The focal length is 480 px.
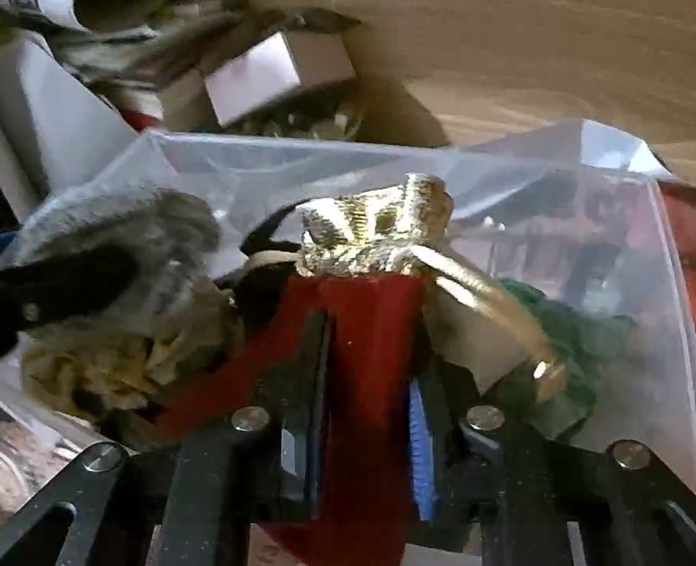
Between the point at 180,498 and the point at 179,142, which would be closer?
the point at 180,498

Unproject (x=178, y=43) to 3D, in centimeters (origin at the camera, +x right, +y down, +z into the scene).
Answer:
(-10.8, -14.7, 26.0)

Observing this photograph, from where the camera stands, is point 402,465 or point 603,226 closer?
point 402,465

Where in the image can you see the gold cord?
(492,309)

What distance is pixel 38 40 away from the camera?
24.0cm

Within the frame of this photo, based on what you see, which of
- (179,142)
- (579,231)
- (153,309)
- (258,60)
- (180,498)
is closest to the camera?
(180,498)

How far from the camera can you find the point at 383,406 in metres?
0.096

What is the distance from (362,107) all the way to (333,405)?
0.246 metres

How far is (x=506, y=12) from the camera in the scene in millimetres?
236

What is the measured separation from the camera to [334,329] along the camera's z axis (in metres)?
0.111

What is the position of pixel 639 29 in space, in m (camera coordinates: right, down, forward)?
(0.165, -0.135, 0.203)

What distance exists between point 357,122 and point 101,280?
20.6 cm

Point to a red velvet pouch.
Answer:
(360, 357)

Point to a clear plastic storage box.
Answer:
(523, 193)

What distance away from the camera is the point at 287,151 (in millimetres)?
217

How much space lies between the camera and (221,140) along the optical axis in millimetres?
224

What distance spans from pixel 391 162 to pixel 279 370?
0.131 m

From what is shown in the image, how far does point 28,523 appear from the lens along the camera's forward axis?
2.14 inches

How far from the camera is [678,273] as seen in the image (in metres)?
0.134

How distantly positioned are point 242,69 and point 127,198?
0.168 meters
